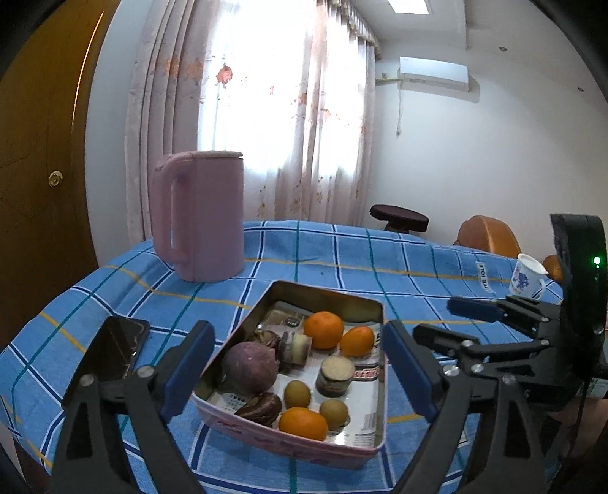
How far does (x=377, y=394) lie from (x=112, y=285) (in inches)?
15.22

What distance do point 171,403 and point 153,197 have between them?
28.2 cm

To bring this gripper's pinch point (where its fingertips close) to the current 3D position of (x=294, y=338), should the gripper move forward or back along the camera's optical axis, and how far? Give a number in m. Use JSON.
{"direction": "forward", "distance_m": 0.099}

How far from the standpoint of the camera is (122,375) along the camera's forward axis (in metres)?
0.169

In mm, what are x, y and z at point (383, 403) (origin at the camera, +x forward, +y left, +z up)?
(151, -69, -114)

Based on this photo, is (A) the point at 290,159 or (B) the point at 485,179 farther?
(B) the point at 485,179

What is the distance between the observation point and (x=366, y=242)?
0.484 m

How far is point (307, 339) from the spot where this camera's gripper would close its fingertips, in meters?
0.109

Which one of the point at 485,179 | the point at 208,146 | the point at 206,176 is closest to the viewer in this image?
the point at 206,176

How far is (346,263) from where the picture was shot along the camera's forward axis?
18.13 inches

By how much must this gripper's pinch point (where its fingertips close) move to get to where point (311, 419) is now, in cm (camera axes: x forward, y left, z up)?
(1.6, -1.1, -8.7)

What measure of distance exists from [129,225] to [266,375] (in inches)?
32.48

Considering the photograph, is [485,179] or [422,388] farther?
[485,179]

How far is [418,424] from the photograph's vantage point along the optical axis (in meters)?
0.160

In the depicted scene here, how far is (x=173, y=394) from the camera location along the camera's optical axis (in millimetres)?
65

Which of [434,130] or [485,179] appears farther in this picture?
[434,130]

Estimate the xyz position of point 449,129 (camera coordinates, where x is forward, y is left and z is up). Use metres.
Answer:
(1.819, -1.654, 1.417)

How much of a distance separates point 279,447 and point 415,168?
273.2cm

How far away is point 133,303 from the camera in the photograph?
0.911 ft

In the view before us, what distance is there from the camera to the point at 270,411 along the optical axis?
0.150m

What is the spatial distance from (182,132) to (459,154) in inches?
100.34

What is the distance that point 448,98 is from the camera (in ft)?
5.494

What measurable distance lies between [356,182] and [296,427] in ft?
7.769

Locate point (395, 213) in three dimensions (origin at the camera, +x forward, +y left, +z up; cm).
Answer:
(206.4, -94.7, 44.9)

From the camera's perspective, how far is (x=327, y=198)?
1881mm

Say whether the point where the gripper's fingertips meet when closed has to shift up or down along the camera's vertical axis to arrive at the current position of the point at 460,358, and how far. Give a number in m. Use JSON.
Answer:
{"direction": "down", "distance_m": 0.025}

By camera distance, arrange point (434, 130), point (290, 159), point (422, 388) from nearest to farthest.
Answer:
point (422, 388) → point (290, 159) → point (434, 130)
